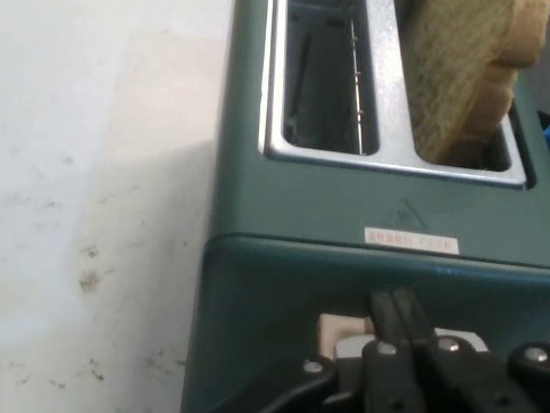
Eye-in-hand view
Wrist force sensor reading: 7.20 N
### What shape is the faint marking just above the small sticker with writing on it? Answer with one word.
Triangle

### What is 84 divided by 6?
It is 14

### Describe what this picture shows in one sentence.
A black gripper is at the front of a dark green two-slot toaster with a slice of bread in one slot, on a marked white surface.

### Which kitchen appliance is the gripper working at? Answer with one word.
Toaster

### closer one? the small label @ (413, 240) / the spot at pixel (97, 315)
the small label @ (413, 240)

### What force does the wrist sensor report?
7.20 N

